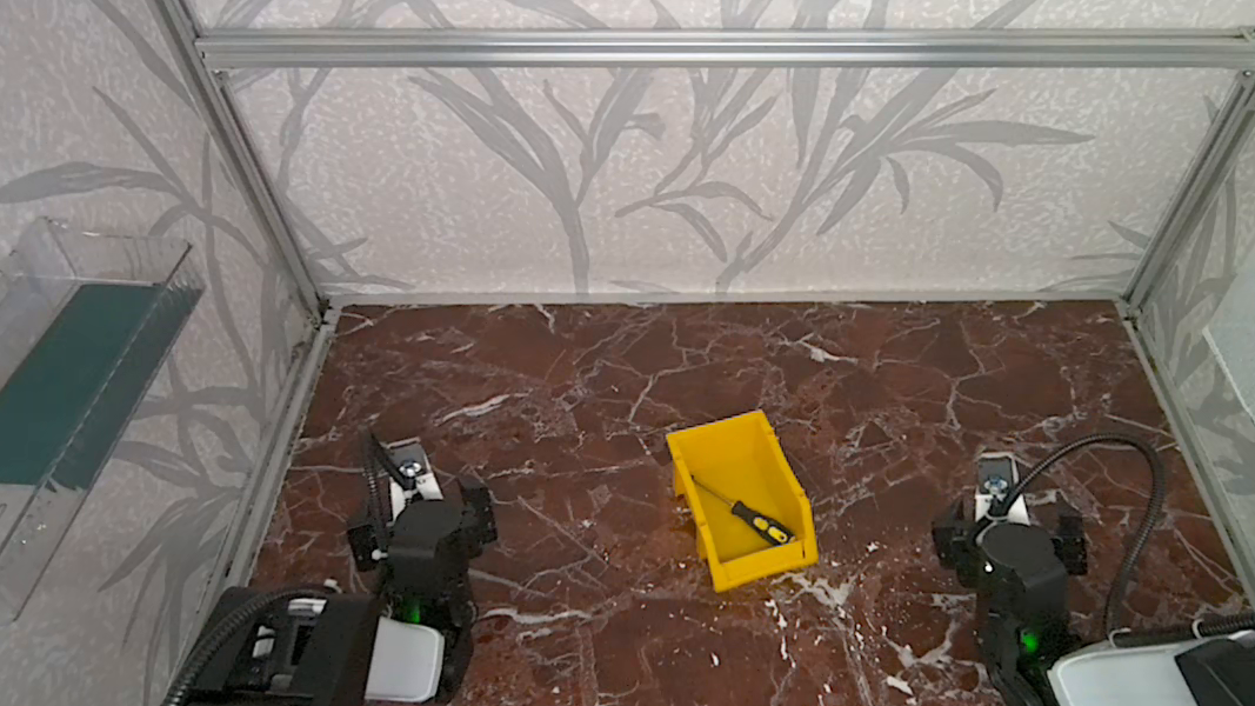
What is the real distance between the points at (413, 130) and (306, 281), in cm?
31.0
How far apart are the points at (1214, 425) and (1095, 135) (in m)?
0.404
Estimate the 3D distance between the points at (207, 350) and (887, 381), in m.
0.844
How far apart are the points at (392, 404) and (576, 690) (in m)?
0.463
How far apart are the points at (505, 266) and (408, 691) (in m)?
0.715
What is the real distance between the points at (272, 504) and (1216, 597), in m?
1.089
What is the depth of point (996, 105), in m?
1.056
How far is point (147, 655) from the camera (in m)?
0.911
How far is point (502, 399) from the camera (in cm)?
113.0
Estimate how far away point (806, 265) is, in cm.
124.3
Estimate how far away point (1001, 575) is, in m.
0.715
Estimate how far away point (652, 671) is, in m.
0.898
